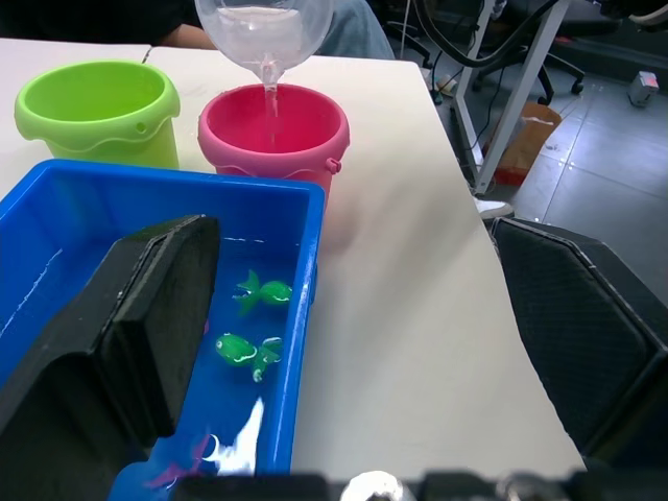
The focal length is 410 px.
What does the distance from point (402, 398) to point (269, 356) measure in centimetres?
8.7

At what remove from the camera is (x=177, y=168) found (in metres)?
0.375

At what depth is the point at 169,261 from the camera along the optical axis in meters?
0.067

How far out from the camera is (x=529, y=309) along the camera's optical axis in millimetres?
84

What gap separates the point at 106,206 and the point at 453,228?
0.282 metres

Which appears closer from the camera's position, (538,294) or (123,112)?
(538,294)

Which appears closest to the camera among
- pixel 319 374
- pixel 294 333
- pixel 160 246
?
pixel 160 246

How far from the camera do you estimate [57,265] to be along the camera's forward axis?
0.280 m

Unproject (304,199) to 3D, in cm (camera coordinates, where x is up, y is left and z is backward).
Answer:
(3.2, 2.1, -27.4)

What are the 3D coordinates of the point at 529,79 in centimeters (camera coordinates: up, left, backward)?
(51.4, -59.5, -124.0)

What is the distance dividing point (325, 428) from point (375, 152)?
0.300 metres

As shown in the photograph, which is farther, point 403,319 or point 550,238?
point 403,319

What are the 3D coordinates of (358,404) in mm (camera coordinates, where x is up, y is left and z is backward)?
(-96, -14, -249)

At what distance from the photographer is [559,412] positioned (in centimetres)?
7.4

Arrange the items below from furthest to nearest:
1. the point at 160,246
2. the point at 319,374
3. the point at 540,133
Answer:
1. the point at 540,133
2. the point at 319,374
3. the point at 160,246

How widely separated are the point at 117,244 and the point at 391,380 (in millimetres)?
223

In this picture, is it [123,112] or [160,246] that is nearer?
[160,246]

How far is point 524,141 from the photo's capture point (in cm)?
148.4

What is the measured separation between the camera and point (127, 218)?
0.294 meters

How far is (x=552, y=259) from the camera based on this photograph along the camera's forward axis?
7.6cm

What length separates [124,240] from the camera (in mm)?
72

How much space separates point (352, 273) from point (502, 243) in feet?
0.755
